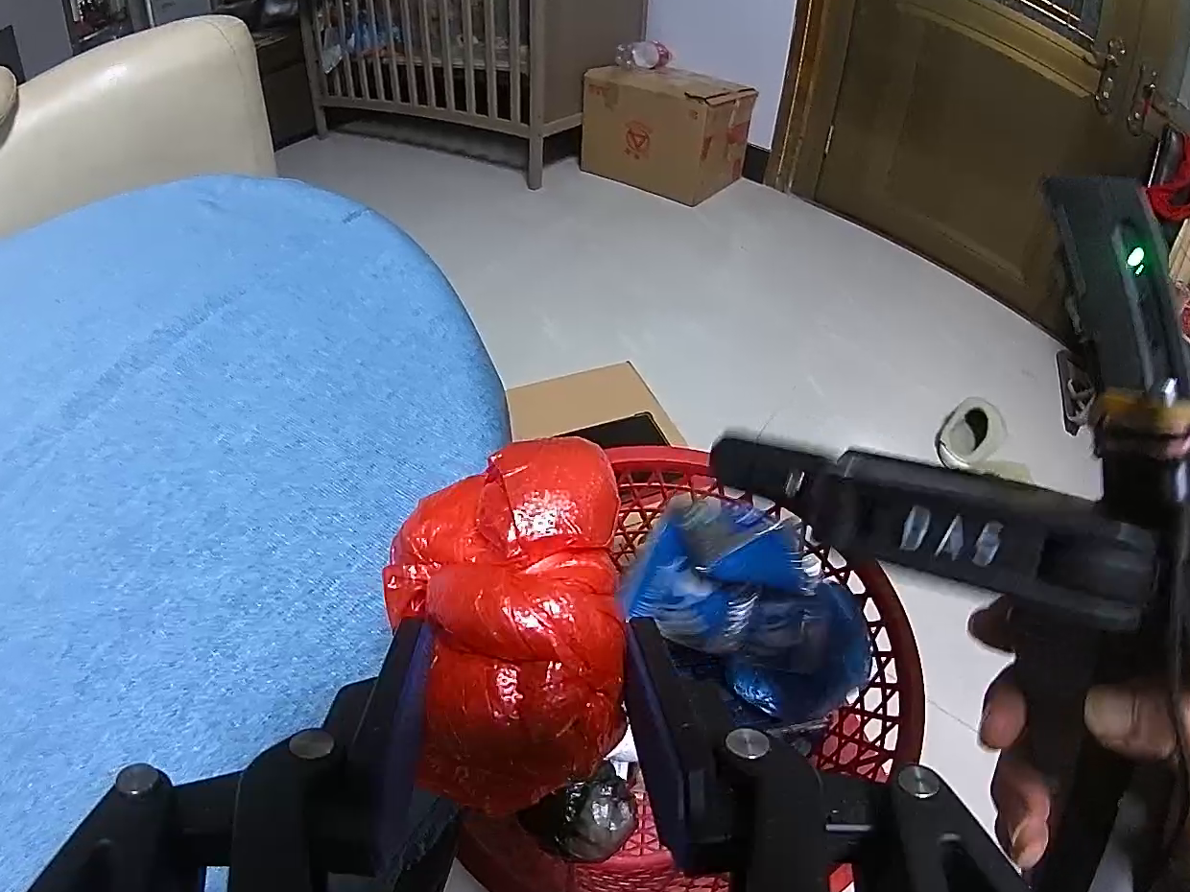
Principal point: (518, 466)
- Estimate the camera-relative 3D coordinates of the packet. Units: inches. Axes: x right, y down, z forward.
= 2.9, 1.2, 8.4
